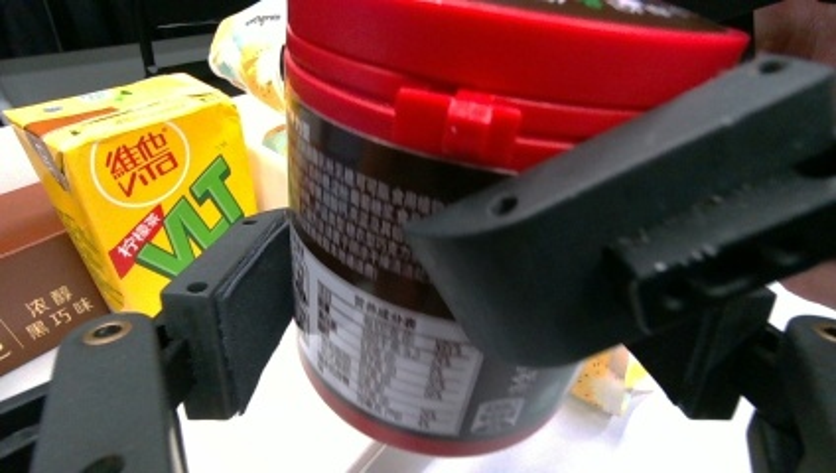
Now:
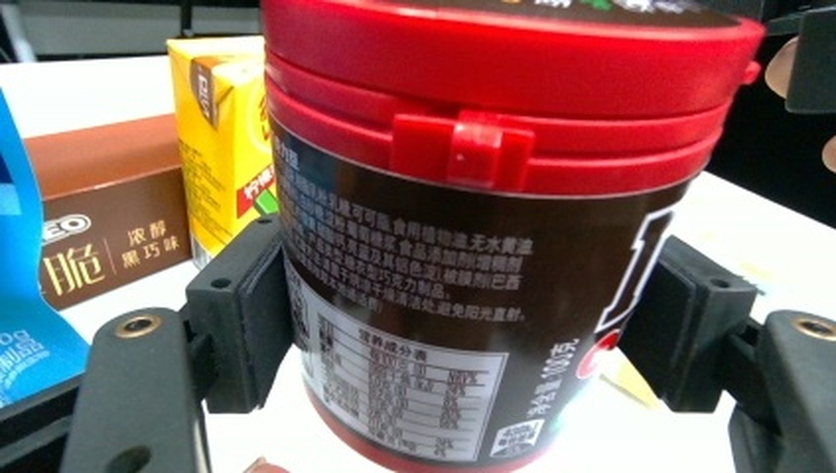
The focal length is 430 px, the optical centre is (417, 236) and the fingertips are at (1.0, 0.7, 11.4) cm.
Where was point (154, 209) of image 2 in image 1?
[53, 276]
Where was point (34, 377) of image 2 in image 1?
out of view
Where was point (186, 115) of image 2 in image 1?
[48, 182]
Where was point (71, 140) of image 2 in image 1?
out of view
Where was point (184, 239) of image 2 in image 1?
[96, 298]
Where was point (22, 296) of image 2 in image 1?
out of view
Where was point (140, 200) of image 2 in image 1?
[37, 268]
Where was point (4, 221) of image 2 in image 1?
out of view
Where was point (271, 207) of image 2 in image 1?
[160, 260]
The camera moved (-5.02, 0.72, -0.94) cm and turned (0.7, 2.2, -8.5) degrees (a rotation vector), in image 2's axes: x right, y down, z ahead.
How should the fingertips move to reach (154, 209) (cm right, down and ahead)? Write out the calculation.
Same point in image 1: (53, 276)
Lens distortion: small
With the camera's turn undone = (53, 276) rotated by (-0.7, -2.2, 8.5) degrees = (21, 225)
Shift in x = 21 - 154 = -133 px
Pixels from centre = 21 - 417 = -396 px
Depth = (focal length * move right - pixels from centre * move ahead) / shift = (430 * (-5.02) - (-396) * (-0.94)) / (-133) = (-2158.6 - 372.24) / (-133) = -2530.84 / (-133) = 19.0 cm
Right of the camera: about -11.8 cm
Down from the camera: about -1.2 cm
Offset = (right, down, depth) - fingertips = (-11.8, -1.2, 19.0) - (1.0, 0.7, 11.4) = (-12.8, -1.9, 7.6) cm
Between the fingers? no
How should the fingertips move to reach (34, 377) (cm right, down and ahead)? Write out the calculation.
Same point in image 1: out of view, so can't triangulate
Depth: about 14.2 cm
Right of the camera: about -12.8 cm
Down from the camera: about 4.7 cm
Offset = (right, down, depth) - fingertips = (-12.8, 4.7, 14.2) - (1.0, 0.7, 11.4) = (-13.8, 4.0, 2.8) cm
Between the fingers? no
